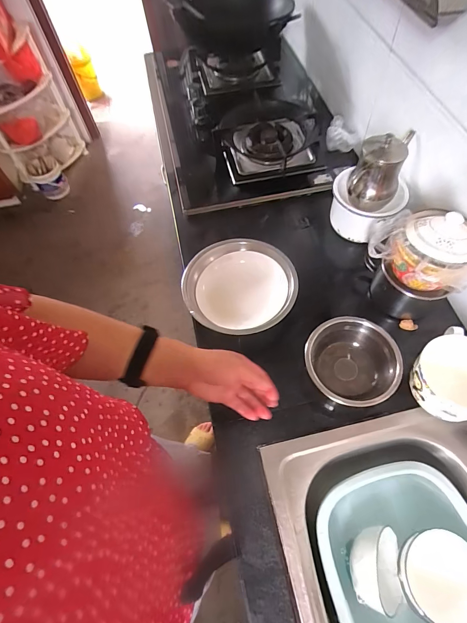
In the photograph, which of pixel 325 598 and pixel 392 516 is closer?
pixel 325 598

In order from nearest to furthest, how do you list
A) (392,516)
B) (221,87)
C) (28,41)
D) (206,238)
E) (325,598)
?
1. (325,598)
2. (392,516)
3. (206,238)
4. (221,87)
5. (28,41)

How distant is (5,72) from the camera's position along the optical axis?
1.757 metres

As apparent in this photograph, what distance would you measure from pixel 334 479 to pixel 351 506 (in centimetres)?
6.9

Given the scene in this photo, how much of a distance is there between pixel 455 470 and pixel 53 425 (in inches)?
21.68

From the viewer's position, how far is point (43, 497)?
6.94 inches

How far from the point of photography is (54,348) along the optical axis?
0.331 meters

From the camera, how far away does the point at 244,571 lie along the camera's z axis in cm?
41.2

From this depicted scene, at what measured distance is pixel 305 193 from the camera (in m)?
0.780

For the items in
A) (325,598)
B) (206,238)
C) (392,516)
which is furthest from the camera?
(206,238)

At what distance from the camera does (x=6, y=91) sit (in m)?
1.781

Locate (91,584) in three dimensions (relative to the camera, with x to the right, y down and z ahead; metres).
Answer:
(-0.080, 0.156, 0.173)

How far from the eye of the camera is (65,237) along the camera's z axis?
6.392 feet

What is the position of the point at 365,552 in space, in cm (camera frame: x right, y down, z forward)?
(20.1, 36.7, 43.8)

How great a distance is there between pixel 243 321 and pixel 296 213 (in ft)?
1.054

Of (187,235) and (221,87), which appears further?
(221,87)

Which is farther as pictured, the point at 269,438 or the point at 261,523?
the point at 269,438

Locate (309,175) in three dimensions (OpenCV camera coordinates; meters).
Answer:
(0.191, -0.326, 0.795)

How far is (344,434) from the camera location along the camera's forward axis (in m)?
0.492

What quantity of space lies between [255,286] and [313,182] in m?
0.329

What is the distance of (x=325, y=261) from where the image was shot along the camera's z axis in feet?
2.509

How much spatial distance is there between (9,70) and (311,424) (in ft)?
7.221

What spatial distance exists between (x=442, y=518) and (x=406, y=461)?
0.089 meters
